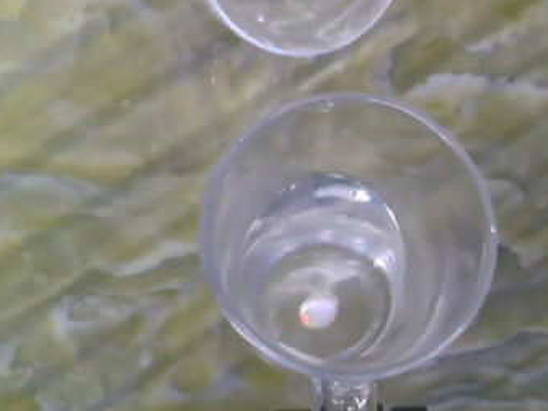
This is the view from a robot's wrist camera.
**The point at (167,188) is how far from the camera? Use a full sentence.**
The camera sees the point at (167,188) at a depth of 44.6 centimetres.

**What is the Euclidean distance between the point at (72,261) and the point at (307,46)? Use a full sentence.**
The actual distance between the point at (72,261) and the point at (307,46) is close to 23.0 centimetres.

**Relative to the point at (307,46), how far back does the point at (237,406) sit? Use a full sentence.**
From the camera, the point at (237,406) is more distant than the point at (307,46) by 24.4 centimetres.

**farther from camera: the point at (72,261) or the point at (516,385)? Use a full sentence.**
Looking at the point at (72,261) and the point at (516,385), the one further back is the point at (516,385).

